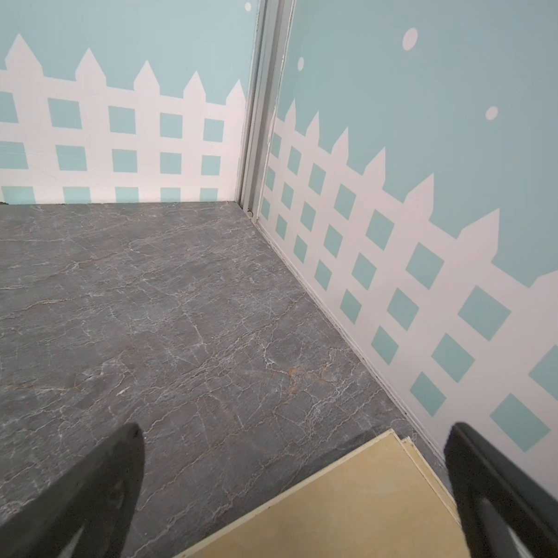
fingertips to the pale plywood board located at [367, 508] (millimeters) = 151
